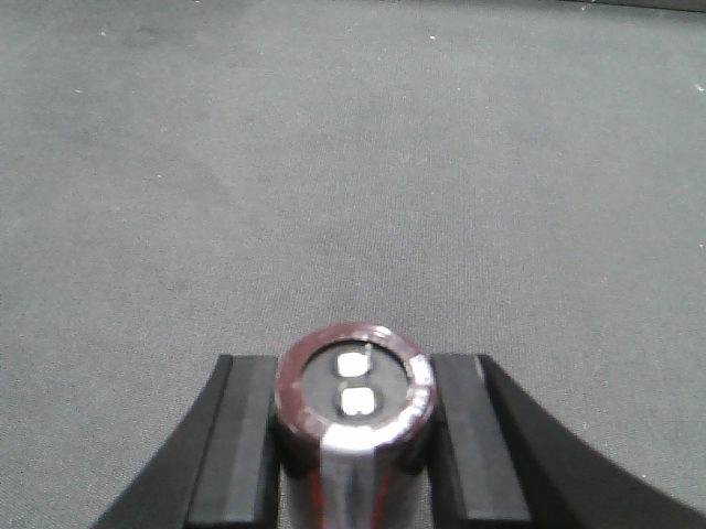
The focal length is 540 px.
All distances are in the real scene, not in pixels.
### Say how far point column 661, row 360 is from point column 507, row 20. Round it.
Estimated: 48 centimetres.

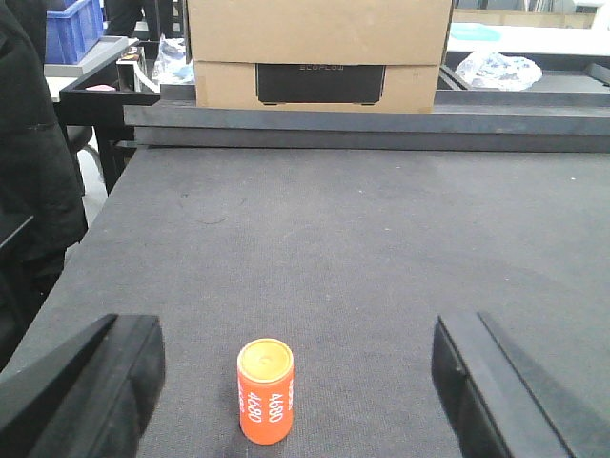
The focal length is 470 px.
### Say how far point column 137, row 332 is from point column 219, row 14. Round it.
Estimated: 77 centimetres.

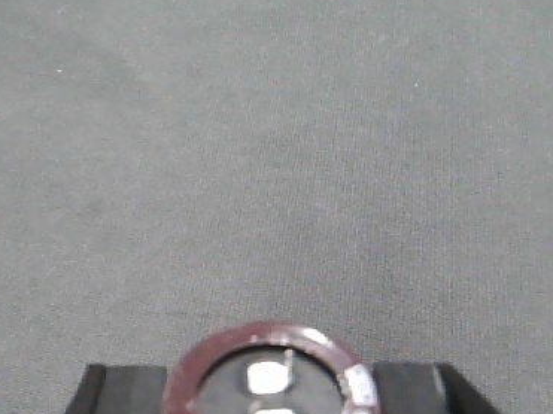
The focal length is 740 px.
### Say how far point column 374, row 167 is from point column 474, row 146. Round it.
Estimated: 7 centimetres.

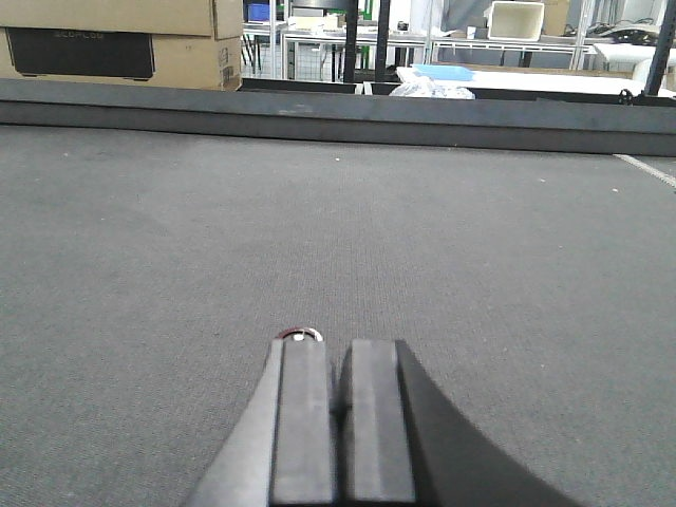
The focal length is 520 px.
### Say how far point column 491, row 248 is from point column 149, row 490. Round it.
Estimated: 39 centimetres.

